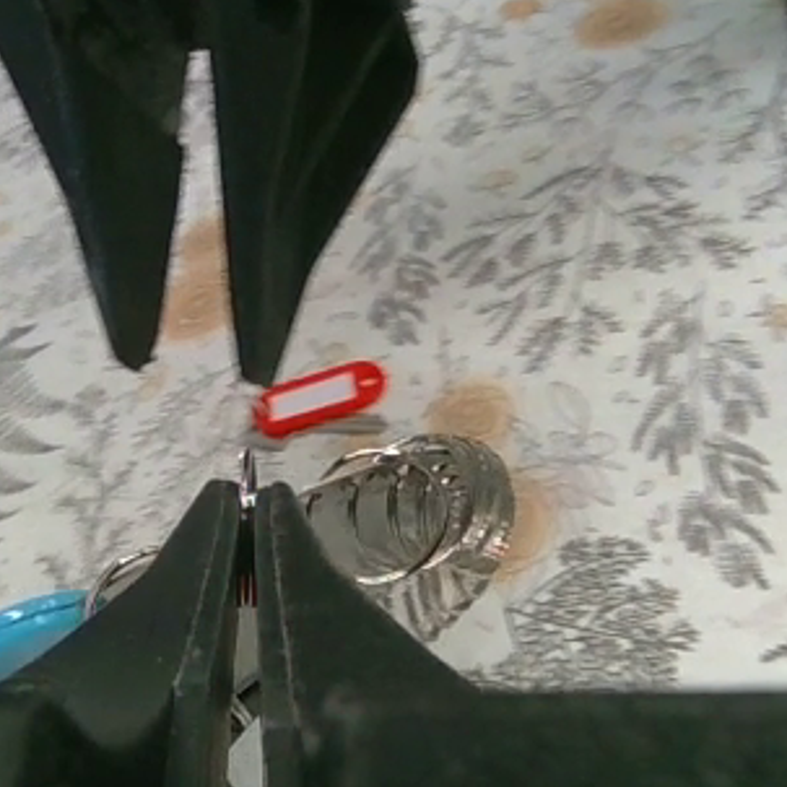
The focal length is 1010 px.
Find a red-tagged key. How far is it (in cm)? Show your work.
Pixel: (333, 393)
Opposite edges: (256, 419), (382, 377)
Size in the image = √((382 − 256)² + (419 − 377)²) = 133 px
Actual size ≈ 4.6 cm
Distance = focal length × actual size / size in the image = 1010 × 4.6 / 133 = 34.9 cm
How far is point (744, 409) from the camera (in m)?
0.28
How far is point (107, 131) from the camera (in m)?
0.20
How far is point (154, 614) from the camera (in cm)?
9.4
